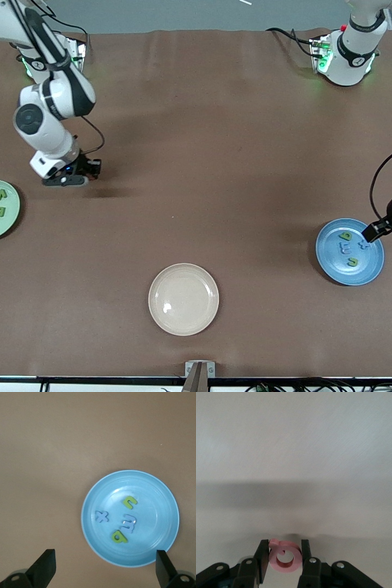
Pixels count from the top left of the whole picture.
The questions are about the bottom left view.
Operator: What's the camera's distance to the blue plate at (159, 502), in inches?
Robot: 13.6 inches or so.
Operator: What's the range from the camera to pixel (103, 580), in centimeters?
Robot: Approximately 37.7 centimeters.
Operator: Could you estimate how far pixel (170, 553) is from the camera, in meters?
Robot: Close to 0.349 meters.
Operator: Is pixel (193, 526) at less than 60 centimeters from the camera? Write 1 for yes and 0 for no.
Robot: 1
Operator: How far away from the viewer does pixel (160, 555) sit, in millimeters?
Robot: Pixel (160, 555) sits about 131 millimeters away.
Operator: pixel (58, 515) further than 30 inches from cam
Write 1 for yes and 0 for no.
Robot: 0
